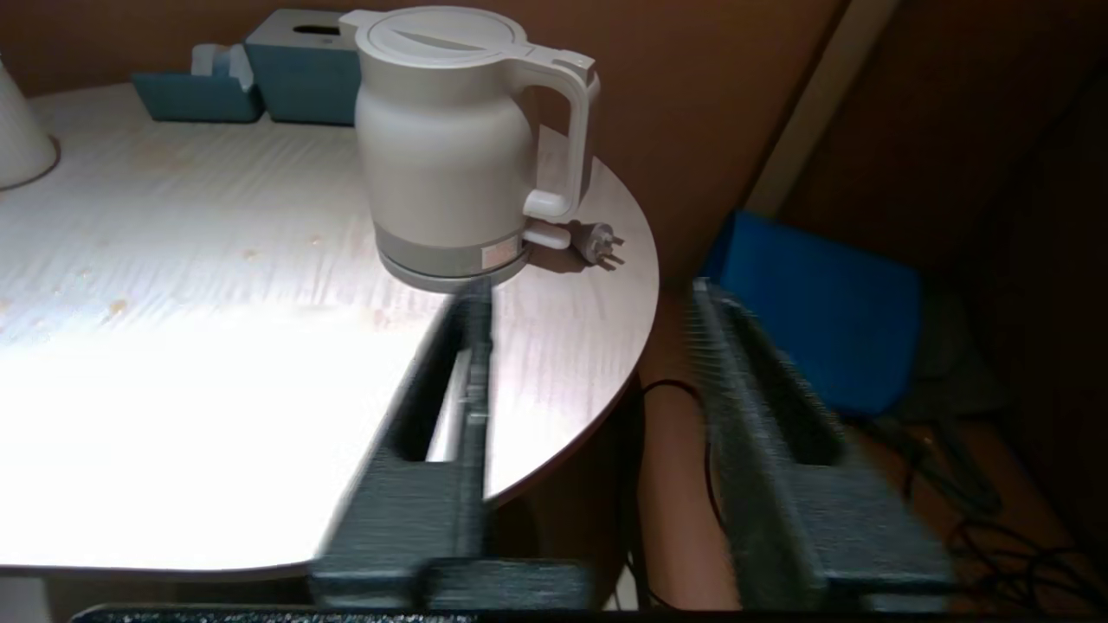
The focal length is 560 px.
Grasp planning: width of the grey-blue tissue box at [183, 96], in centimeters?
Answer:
5.2
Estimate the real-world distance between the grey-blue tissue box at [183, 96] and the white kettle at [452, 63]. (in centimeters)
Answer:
46.4
